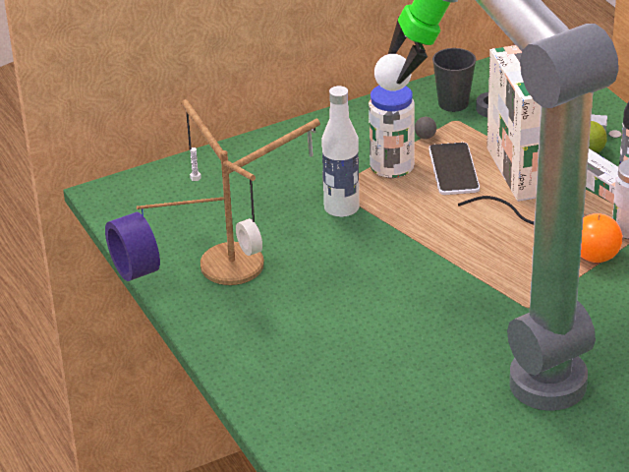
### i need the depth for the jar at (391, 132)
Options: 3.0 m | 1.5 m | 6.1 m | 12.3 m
3.0 m

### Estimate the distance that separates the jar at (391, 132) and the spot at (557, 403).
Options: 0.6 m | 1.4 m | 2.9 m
0.6 m

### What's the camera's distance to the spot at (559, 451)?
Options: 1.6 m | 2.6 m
2.6 m

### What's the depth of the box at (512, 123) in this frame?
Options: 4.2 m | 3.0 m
3.0 m

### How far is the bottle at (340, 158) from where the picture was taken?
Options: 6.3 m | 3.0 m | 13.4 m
3.0 m

